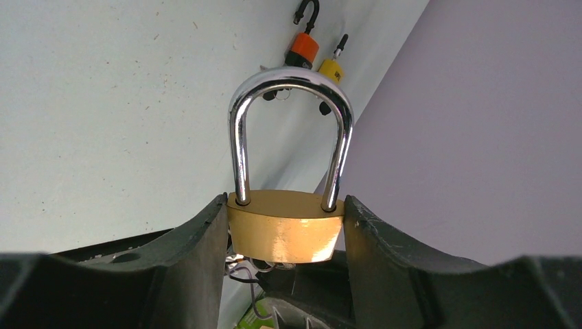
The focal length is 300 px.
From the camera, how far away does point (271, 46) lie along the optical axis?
1.132 feet

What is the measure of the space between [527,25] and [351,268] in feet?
2.597

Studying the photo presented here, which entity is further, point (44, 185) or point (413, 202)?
point (413, 202)

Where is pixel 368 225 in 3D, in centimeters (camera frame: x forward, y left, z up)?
(10.0, -2.5, -2.0)

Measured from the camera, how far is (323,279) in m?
0.249

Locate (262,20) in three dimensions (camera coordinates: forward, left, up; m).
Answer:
(0.311, 0.032, 0.152)

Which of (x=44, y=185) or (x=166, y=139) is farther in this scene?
(x=166, y=139)

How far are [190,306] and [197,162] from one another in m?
0.297

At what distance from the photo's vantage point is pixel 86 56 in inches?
8.00

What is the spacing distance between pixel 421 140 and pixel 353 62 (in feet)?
1.022

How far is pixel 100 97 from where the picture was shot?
226 mm

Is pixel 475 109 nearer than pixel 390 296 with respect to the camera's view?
No

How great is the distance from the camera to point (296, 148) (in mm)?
560

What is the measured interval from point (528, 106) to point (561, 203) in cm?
21.7

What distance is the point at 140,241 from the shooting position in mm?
358

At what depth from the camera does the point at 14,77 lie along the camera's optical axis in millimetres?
180

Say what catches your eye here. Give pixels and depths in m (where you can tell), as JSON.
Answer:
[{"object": "yellow padlock", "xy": [330, 70]}, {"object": "brass padlock", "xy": [285, 233], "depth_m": 0.132}, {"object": "shackle", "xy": [288, 82], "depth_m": 0.109}, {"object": "orange padlock", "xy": [303, 48], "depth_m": 0.365}]

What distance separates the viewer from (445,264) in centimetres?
6.2
